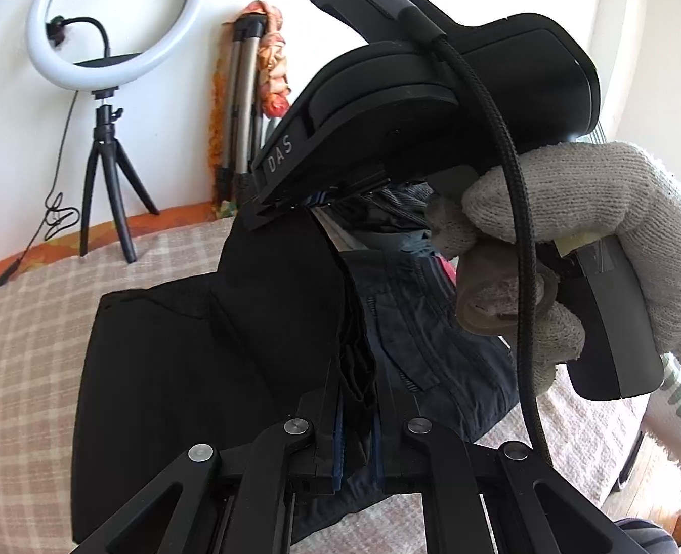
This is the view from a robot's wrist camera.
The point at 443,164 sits 9.2 centimeters from the camera.
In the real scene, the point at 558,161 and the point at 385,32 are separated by 6.0 centimeters, point to point.
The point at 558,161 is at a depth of 6.6 centimeters.
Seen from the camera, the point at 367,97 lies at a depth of 6.2 centimeters.
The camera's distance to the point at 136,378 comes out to 19.4 centimeters.
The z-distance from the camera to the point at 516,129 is 6.7 centimeters.
